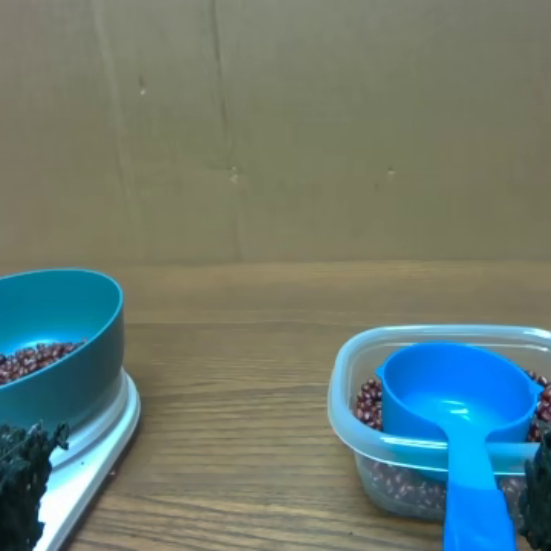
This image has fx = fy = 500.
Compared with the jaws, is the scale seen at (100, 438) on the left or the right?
Left
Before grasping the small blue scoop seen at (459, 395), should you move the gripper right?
Yes
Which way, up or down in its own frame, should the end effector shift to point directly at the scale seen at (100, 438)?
Down
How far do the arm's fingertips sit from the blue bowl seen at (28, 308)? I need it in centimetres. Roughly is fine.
Around 38 cm
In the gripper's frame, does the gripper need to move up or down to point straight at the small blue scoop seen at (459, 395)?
Down
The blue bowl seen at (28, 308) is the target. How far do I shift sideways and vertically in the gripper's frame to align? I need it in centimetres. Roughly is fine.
22 cm to the left, then 13 cm down
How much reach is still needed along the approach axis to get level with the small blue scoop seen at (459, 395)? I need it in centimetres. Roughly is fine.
Around 19 cm
